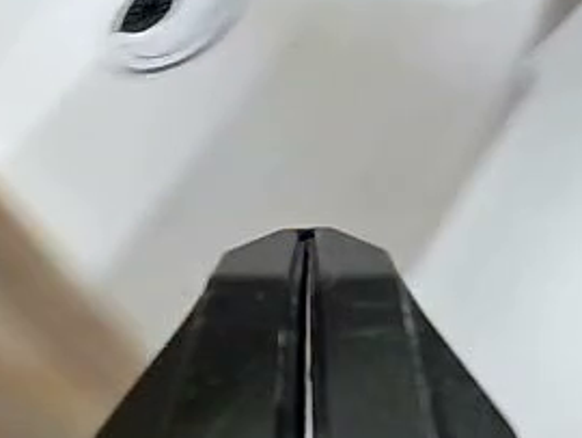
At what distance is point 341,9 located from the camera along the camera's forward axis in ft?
0.687

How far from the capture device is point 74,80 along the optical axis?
0.805 feet

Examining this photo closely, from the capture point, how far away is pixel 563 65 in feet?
0.542

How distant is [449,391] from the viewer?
0.064m

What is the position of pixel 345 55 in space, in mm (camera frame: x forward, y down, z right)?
(197, -50, 17)

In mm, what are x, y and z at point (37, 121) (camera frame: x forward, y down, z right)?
(241, -36, -93)

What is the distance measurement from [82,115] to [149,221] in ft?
0.207

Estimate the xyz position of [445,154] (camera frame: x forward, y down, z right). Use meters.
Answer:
(0.165, -0.017, 0.039)

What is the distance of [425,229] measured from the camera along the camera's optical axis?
15.6cm

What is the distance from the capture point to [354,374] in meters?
0.064

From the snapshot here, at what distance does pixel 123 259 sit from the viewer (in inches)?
7.40

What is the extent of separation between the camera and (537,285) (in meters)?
0.140

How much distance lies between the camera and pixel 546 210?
14.8 centimetres
